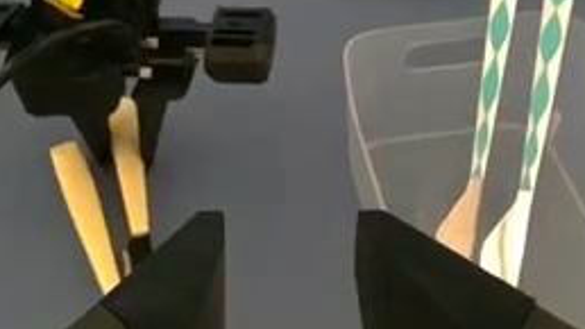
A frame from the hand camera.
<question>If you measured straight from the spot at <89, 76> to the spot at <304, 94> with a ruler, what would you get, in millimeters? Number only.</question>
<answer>184</answer>
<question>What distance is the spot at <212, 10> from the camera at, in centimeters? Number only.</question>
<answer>54.7</answer>
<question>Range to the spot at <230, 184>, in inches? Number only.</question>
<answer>17.1</answer>
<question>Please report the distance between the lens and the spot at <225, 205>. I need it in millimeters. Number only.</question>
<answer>425</answer>
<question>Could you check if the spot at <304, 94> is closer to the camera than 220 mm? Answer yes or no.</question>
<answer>no</answer>
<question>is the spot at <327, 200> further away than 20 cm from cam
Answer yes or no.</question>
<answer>yes</answer>
